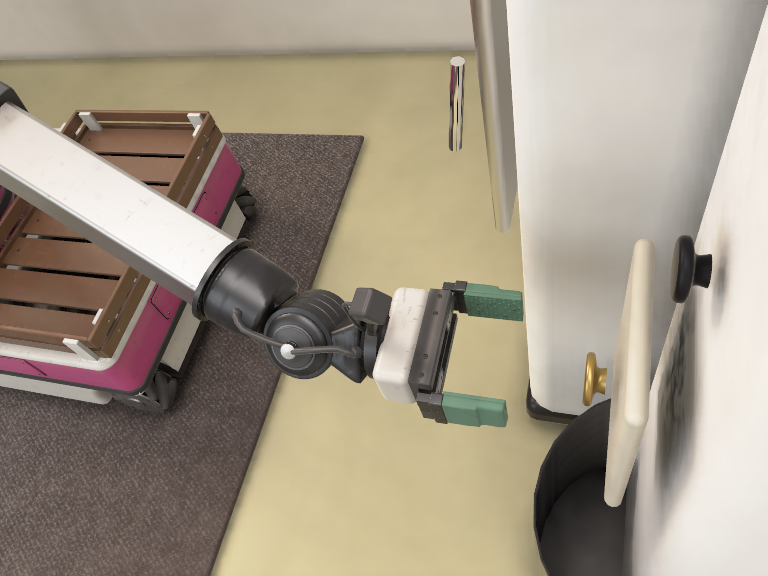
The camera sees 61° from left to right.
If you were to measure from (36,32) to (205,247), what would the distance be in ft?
5.935

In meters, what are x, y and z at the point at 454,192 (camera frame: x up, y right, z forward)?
(0.208, 0.154, 1.413)

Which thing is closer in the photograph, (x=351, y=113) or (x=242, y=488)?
(x=242, y=488)

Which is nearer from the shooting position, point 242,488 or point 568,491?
point 568,491

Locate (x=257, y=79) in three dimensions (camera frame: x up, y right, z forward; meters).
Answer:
(0.575, -0.349, 1.787)

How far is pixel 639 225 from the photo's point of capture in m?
0.620

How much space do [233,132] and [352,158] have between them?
37.2cm

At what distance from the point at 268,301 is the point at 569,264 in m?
0.327

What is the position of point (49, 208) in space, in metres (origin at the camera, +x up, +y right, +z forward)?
(0.080, -0.336, 0.650)

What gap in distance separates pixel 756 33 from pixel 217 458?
103.7cm

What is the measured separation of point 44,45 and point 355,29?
3.447 ft

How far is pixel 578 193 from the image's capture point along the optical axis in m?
0.603

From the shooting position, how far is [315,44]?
1.769 m

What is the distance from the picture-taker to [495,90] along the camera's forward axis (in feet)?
2.531

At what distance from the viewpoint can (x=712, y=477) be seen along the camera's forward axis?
15.77 inches

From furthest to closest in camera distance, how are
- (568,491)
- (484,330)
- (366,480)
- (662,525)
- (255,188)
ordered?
(255,188), (484,330), (366,480), (568,491), (662,525)

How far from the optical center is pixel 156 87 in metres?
1.868

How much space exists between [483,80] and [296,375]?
411mm

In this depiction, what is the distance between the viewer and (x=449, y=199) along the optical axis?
1405mm

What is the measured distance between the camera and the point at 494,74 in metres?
0.753

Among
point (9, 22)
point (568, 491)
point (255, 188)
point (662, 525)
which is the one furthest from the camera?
point (9, 22)

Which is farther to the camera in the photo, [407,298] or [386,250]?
[386,250]

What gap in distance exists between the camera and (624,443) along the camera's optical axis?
1.556 feet
